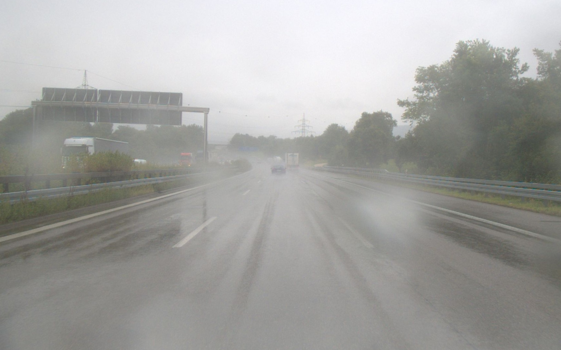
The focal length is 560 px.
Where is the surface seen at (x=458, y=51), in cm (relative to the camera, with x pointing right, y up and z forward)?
(2121, 1408, 6561)

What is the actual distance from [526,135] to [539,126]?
120 cm

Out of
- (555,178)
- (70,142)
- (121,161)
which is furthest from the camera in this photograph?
(70,142)

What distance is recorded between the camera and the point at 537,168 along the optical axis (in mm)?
39304

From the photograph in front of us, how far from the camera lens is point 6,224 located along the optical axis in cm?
1370

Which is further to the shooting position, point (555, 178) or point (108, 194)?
point (555, 178)

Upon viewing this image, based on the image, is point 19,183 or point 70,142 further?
point 70,142

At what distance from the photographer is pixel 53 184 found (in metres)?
18.7

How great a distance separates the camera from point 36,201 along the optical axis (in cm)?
1574

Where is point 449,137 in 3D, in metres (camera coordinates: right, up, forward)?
(22.66, 4.82, 74.02)

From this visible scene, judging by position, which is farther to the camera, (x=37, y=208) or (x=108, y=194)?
(x=108, y=194)

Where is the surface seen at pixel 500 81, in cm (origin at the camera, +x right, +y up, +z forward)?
(2175, 880, 5418)

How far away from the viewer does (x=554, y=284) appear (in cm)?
713

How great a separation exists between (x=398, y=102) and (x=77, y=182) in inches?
2260

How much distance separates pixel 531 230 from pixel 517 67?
5646 cm

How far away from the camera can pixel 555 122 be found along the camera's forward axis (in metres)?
43.6

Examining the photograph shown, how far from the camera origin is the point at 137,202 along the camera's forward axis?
2204 cm

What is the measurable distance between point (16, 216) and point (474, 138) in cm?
5406

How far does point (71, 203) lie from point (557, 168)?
3397cm

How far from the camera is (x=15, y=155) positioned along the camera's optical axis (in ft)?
66.2

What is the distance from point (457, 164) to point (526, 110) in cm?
1408

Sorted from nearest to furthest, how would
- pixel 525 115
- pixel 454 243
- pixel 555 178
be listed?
pixel 454 243
pixel 555 178
pixel 525 115

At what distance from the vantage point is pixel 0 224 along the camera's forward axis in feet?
44.3
